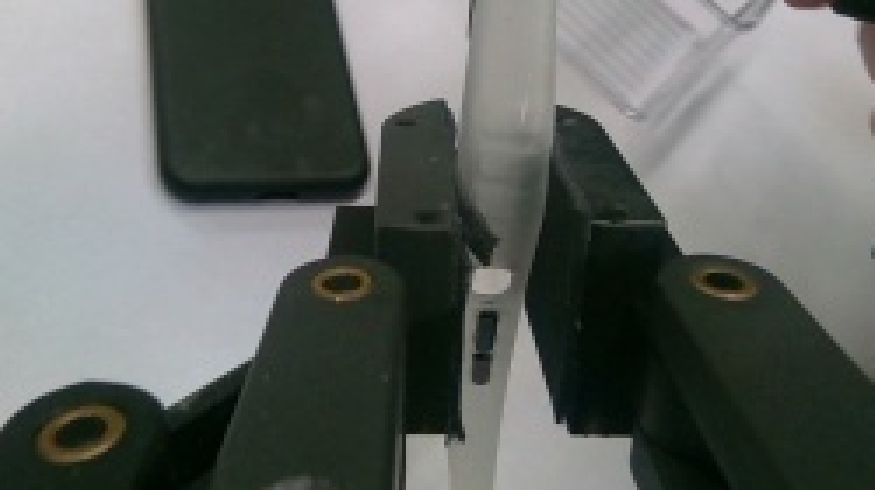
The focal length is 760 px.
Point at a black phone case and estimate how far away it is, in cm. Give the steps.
Position in the image: (253, 89)
Opposite edges: (153, 33), (334, 20)
Size in the image = √((334 - 153)² + (33 - 20)²) = 181 px
Real size ≈ 7.2 cm
Depth = focal length · real size / size in the image = 760 · 7.2 / 181 = 30.2 cm
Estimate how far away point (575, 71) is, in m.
0.36
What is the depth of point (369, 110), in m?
0.31
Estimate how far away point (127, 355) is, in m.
0.23
